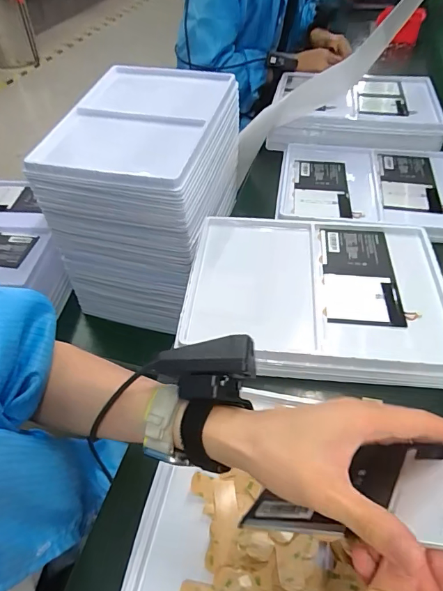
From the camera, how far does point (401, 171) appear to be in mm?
732

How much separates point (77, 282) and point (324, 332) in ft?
1.617

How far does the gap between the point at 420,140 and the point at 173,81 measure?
47.2cm

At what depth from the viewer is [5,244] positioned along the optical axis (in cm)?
80.5

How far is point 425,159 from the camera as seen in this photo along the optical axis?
76.1 centimetres

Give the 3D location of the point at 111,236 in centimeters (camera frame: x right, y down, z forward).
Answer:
(-17.4, -9.4, 65.4)

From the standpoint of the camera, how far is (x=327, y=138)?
788mm

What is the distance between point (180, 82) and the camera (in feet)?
2.521

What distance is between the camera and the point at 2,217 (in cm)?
87.6

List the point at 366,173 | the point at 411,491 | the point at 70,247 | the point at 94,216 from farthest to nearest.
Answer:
the point at 366,173 > the point at 70,247 > the point at 94,216 > the point at 411,491

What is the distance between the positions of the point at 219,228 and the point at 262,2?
596mm

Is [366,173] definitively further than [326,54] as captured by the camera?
No

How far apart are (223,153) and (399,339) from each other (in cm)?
44.5

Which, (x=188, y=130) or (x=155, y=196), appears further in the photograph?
(x=188, y=130)

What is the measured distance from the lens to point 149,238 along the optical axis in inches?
24.93

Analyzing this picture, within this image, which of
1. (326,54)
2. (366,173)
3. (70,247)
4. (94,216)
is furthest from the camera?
(326,54)

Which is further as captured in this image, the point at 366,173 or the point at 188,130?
the point at 366,173

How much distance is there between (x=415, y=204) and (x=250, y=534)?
553mm

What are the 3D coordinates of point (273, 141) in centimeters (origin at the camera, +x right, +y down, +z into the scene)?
(10.3, -30.5, 81.5)

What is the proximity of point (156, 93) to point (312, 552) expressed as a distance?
0.784m

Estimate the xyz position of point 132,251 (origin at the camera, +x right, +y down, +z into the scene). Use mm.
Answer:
(-145, -71, 670)

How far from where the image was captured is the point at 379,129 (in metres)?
0.766

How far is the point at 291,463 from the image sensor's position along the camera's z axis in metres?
0.244
